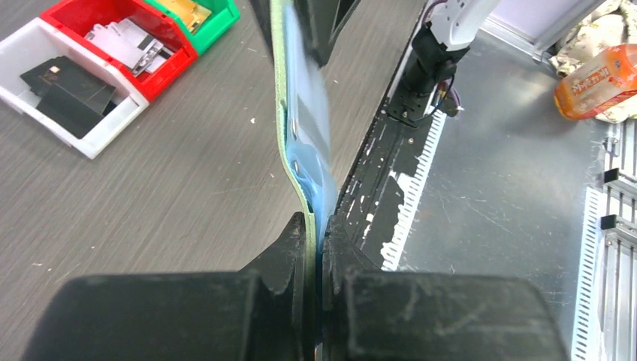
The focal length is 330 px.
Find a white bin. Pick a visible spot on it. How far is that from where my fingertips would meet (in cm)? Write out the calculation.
Where the fingertips would meet: at (312, 221), depth ≈ 14.9 cm
White bin: at (36, 44), depth ≈ 47.6 cm
Ahead = object depth − fingertip depth = 47.6 − 14.9 = 32.7 cm
Right of the fingertips ≈ -41.5 cm
Down from the fingertips ≈ -22.2 cm
Straight-line distance = √(ahead² + right² + down²) = √(32.7² + (-41.5)² + (-22.2)²) = 57.3 cm
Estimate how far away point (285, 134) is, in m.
0.118
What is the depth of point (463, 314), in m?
0.031
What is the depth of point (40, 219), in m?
0.451
